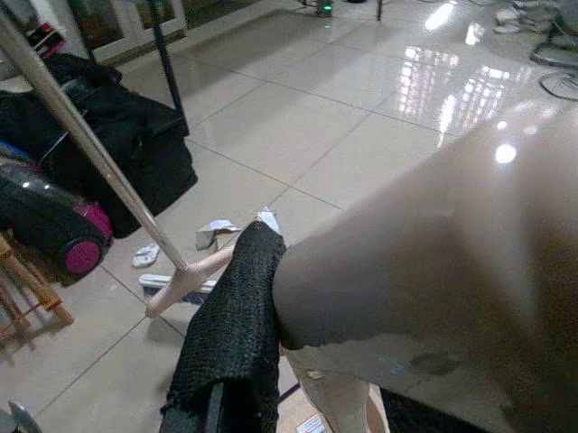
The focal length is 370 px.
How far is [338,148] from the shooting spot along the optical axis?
4.104 feet

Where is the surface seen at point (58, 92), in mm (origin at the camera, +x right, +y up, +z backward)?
(-222, 119, -351)

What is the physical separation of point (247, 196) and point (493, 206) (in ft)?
3.490

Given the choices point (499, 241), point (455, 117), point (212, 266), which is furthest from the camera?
point (455, 117)

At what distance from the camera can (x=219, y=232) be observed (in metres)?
1.009

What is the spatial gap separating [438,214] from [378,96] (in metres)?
1.527

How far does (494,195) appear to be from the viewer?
6.6cm

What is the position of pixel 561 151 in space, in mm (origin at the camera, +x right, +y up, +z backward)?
(48, 11, -64)

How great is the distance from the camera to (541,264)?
6.4cm

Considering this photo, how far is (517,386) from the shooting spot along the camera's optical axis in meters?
0.067

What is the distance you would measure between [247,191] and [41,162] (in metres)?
0.532

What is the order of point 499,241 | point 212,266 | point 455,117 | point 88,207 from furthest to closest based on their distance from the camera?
1. point 455,117
2. point 88,207
3. point 212,266
4. point 499,241

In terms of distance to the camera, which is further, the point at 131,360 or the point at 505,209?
the point at 131,360

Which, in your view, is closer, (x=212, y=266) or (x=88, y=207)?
(x=212, y=266)

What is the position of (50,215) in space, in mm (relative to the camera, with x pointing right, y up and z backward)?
(-556, 0, -849)

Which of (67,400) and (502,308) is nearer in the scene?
(502,308)

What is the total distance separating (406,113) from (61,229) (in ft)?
3.885

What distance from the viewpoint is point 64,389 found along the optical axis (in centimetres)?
76.2

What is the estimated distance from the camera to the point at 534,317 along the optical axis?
0.209 ft

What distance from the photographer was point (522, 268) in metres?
0.064

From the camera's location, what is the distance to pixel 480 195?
0.066 m

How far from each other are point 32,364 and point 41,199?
1.197 ft

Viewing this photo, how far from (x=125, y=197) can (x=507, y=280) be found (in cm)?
45.8
